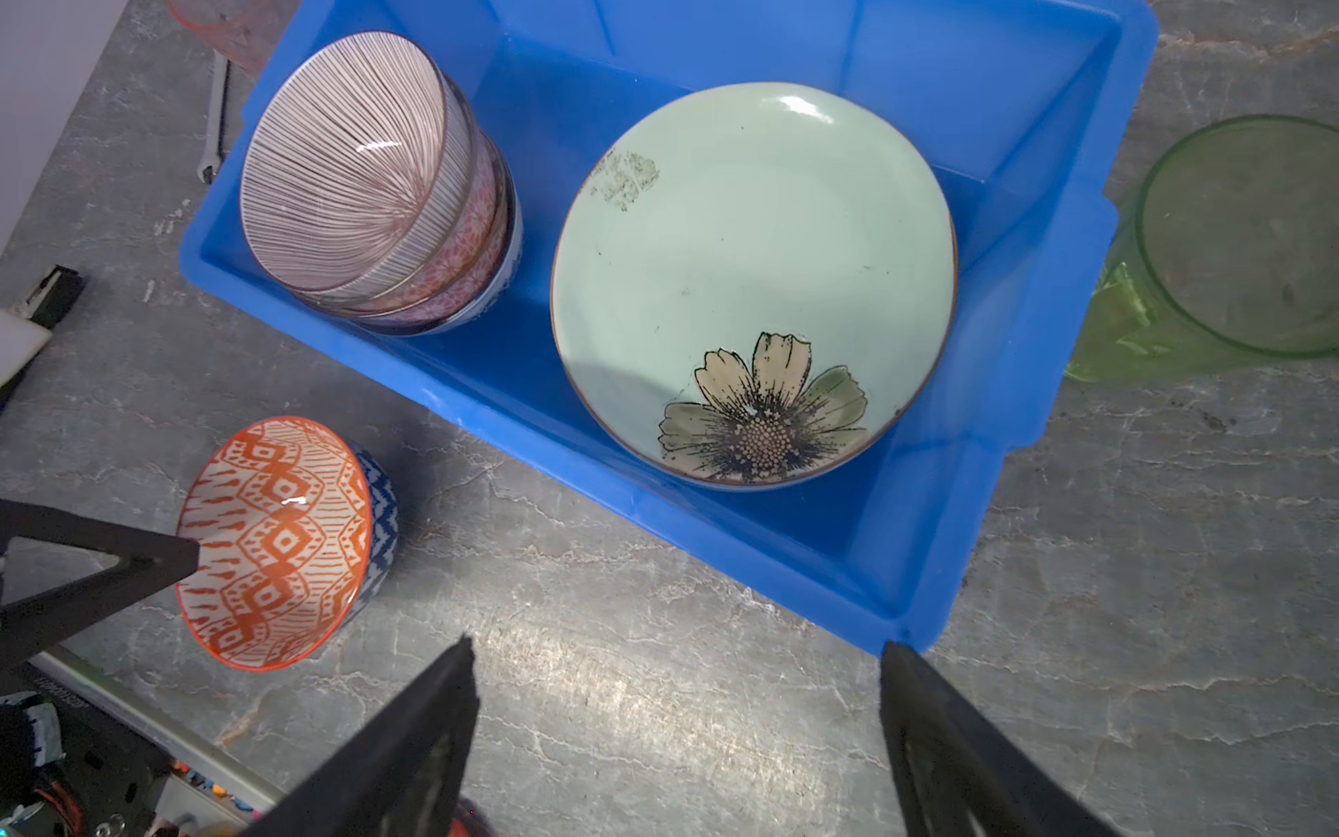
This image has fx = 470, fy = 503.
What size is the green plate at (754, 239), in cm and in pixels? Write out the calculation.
Physical size ≈ 19.5 cm
Opposite edges: (682, 477), (825, 92)
Apparent size = √((825 − 682)² + (477 − 92)²) = 411 px
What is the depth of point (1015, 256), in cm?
18.3
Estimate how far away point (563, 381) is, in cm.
28.1
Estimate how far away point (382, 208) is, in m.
0.251
